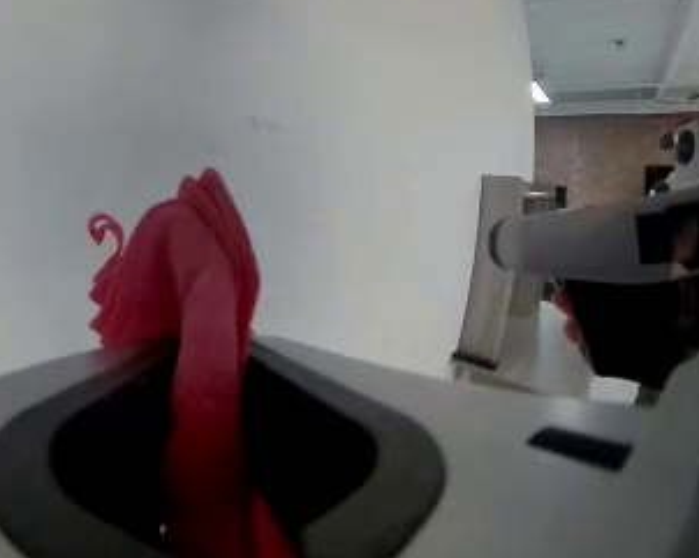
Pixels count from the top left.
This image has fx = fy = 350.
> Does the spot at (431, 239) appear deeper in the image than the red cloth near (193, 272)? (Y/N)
Y.
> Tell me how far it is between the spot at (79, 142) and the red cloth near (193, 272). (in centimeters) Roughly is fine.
Roughly 28 centimeters in a straight line.
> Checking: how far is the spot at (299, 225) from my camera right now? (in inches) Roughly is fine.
It's about 21 inches away.
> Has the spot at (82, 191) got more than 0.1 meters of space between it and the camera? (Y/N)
Y.
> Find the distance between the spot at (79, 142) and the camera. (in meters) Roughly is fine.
It's about 0.25 meters away.
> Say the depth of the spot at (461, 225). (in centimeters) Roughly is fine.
107 centimeters.
